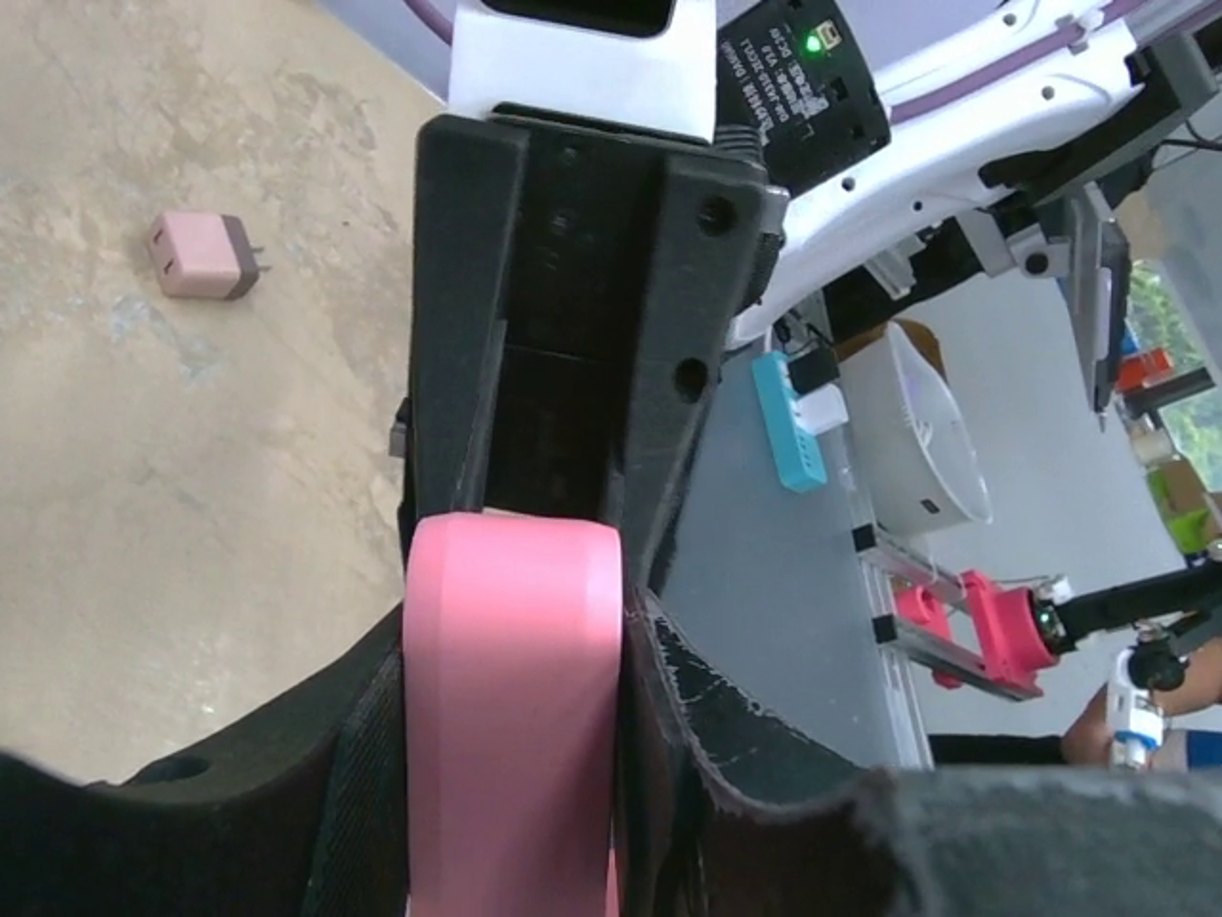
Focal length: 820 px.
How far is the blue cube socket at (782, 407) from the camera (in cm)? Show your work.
Physical size ≈ 16.4 cm
Opposite edges: (766, 354), (807, 489)
Size in the image = √((807 − 766)² + (489 − 354)²) = 141 px
Depth = focal length × physical size ÷ size in the image = 820 × 16.4 ÷ 141 = 95.4 cm
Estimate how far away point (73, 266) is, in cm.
40.1
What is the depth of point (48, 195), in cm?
40.5
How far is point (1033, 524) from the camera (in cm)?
275.9
